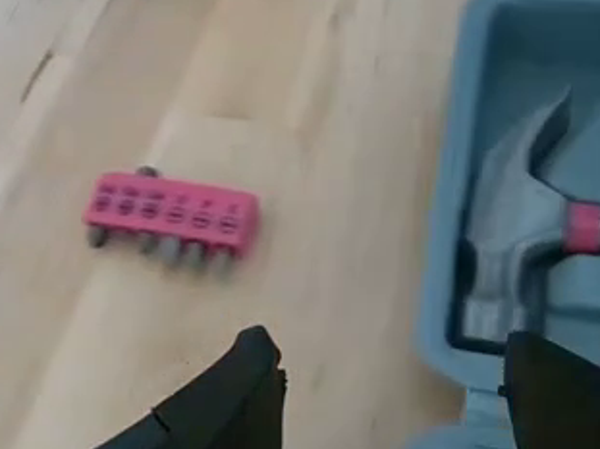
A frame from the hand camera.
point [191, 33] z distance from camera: 22.9 centimeters.
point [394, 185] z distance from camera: 18.6 centimeters.
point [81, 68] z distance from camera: 23.0 centimeters.
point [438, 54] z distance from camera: 20.8 centimeters.
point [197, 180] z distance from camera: 19.9 centimeters.
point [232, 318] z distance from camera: 17.4 centimeters.
